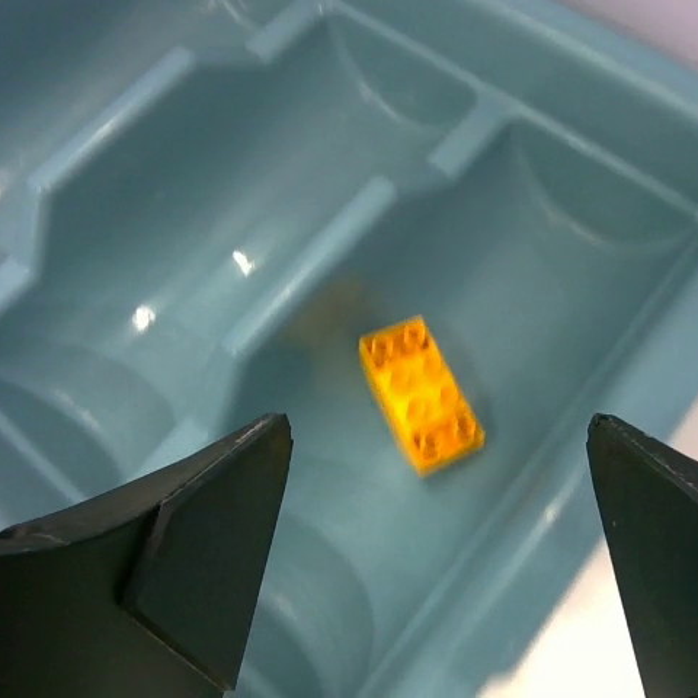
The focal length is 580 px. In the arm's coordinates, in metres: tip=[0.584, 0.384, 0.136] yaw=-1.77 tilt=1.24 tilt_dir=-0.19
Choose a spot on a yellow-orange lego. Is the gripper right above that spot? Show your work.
Yellow-orange lego: at (429, 415)
Spot straight below the gripper: (448, 488)
Gap right in the picture ≈ -0.007 m
Gap up in the picture ≈ 0.028 m
Picture right, in the arm's axes = (cos(yaw), sin(yaw)) = (cos(-1.77), sin(-1.77)) = (-0.198, -0.980)
Picture up, in the arm's axes = (-sin(yaw), cos(yaw)) = (0.980, -0.198)
Move = gap right × picture right + gap up × picture up = -0.007 × (-0.198, -0.980) + 0.028 × (0.980, -0.198) = (0.029, 0.001) m
Goal = tip + move = (0.584, 0.384) + (0.029, 0.001) = (0.613, 0.385) m
Length of the move = √(0.029² + 0.001²) = 0.029 m
Lined up (within 0.02 m)? 0.029 ≥ 0.02, so no
